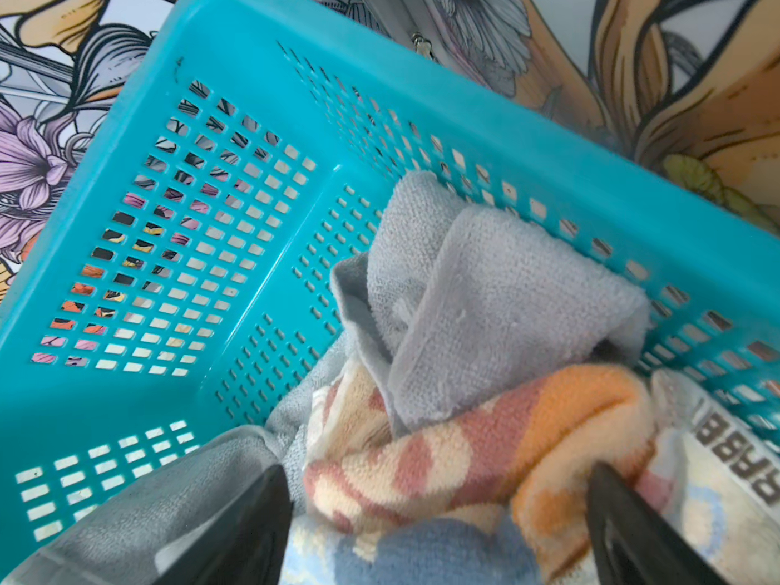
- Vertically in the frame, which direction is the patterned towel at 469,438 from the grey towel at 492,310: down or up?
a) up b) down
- b)
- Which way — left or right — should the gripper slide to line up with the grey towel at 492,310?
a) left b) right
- b)
